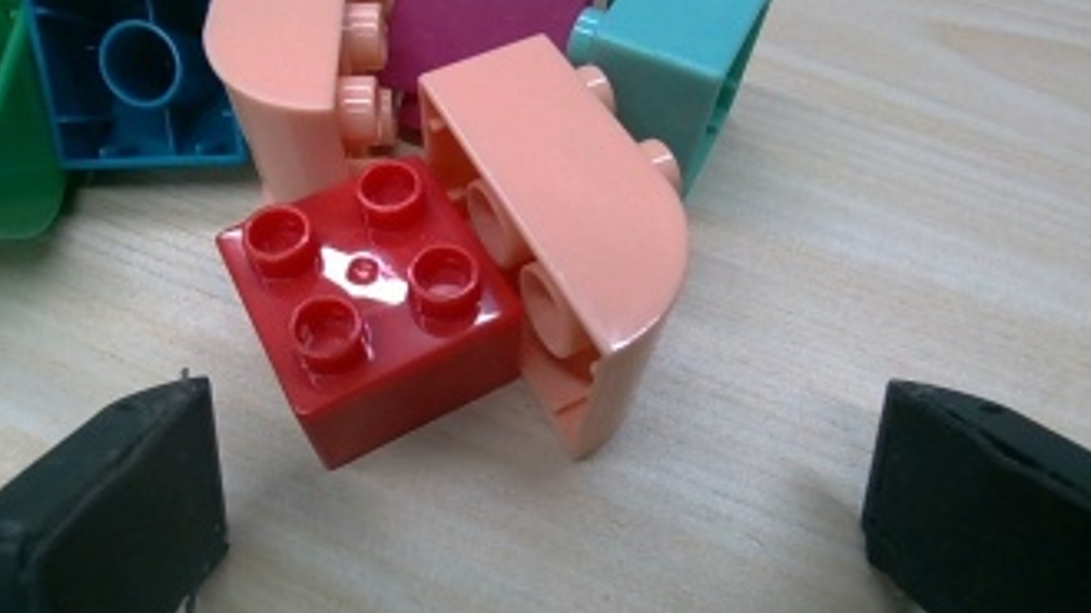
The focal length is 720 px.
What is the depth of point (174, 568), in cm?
7.3
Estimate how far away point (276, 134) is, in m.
0.097
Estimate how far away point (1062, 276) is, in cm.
11.8
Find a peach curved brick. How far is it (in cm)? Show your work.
Location: (578, 217)
Edges: (504, 265), (674, 189)
Size in pixels = √((674 − 504)² + (265 − 189)²) = 186 px
Actual size ≈ 2.3 cm
Depth = focal length × actual size ÷ size in pixels = 720 × 2.3 ÷ 186 = 8.9 cm
